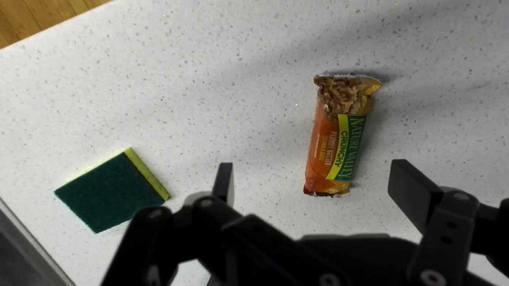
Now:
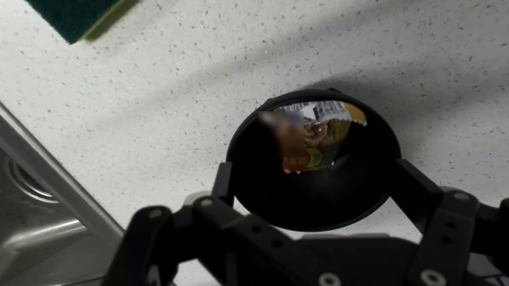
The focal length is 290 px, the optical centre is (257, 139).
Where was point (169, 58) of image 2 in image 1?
hidden
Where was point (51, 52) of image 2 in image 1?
[82, 227]
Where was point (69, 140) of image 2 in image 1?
[83, 270]
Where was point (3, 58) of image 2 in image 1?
[50, 225]
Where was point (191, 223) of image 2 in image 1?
on the gripper
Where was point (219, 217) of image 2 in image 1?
on the gripper
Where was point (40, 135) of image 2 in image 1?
[63, 265]
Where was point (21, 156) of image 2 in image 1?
[47, 275]
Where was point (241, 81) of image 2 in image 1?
hidden
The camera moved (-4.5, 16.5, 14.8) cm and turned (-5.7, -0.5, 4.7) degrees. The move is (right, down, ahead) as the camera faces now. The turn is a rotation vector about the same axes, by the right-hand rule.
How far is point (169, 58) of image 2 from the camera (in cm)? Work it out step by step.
Match in image 1: hidden, so can't triangulate
Depth ≈ 23.4 cm
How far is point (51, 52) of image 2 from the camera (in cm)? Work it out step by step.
Match in image 1: (82, 227)
Lens distortion: small
Without the rotation = (82, 227) rotated by (5.7, 0.5, -4.7) degrees = (96, 209)
Shift in y = 209 − 52 = 157 px
Pixels from centre = 209 − 139 = 70 px
Depth = (focal length × move down − pixels from centre × move ahead) / shift = (290 × 16.5 − 70 × 14.8) / 157 = (4785 − 1036) / 157 = 3749 / 157 = 23.9 cm
